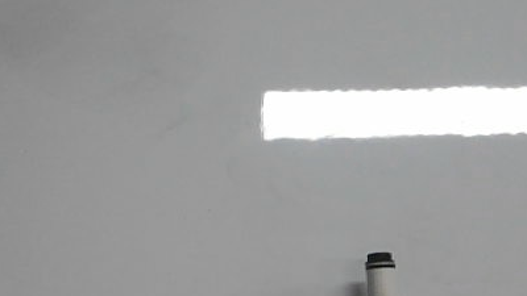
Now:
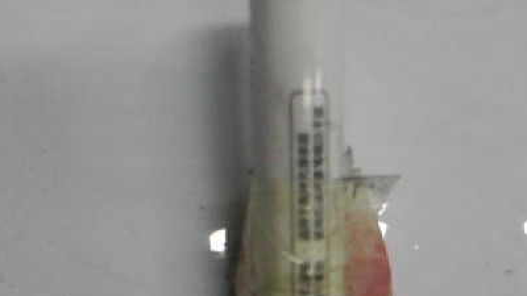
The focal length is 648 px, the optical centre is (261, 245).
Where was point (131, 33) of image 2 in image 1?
[329, 284]
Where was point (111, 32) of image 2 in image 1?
[323, 284]
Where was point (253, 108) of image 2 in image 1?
out of view
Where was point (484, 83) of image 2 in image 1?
out of view
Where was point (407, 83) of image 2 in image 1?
out of view
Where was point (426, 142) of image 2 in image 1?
out of view
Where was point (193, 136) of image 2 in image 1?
out of view
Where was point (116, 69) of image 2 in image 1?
out of view
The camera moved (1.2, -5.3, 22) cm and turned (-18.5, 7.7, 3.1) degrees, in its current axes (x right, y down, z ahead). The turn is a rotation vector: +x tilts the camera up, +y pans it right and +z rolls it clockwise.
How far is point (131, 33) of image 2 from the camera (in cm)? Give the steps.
In image 1: (329, 284)
Lens distortion: small
Without the rotation = (329, 284) rotated by (18.5, -7.7, -3.1) degrees = (238, 69)
Parallax in x = 238 − 131 = 107 px
Pixels from centre = 238 − 261 = -23 px
Depth = (focal length × move right − pixels from centre × move ahead) / parallax = (648 × 1.2 − (-23) × 22) / 107 = (777.6 − (-506)) / 107 = 1283.6 / 107 = 12.0 cm
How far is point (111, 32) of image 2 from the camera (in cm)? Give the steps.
In image 1: (323, 284)
Lens distortion: small
Without the rotation = (323, 284) rotated by (18.5, -7.7, -3.1) degrees = (232, 70)
Parallax in x = 232 − 111 = 121 px
Pixels from centre = 232 − 261 = -29 px
Depth = (focal length × move right − pixels from centre × move ahead) / parallax = (648 × 1.2 − (-29) × 22) / 121 = (777.6 − (-638)) / 121 = 1415.6 / 121 = 11.7 cm
